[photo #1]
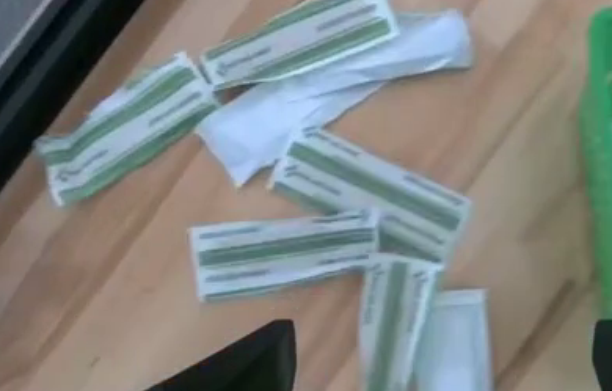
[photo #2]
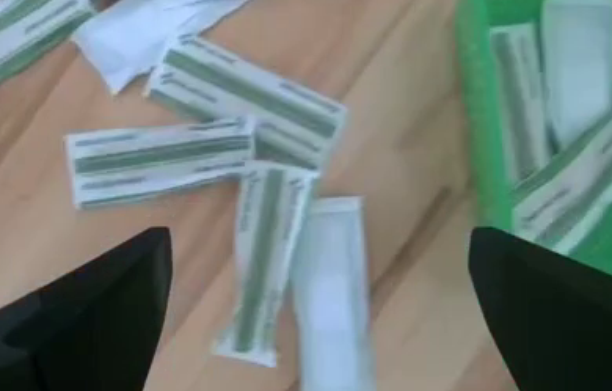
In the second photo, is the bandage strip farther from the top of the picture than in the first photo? no
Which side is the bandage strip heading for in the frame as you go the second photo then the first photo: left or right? right
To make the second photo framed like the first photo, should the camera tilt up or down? up
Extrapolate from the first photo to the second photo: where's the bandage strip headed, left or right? left
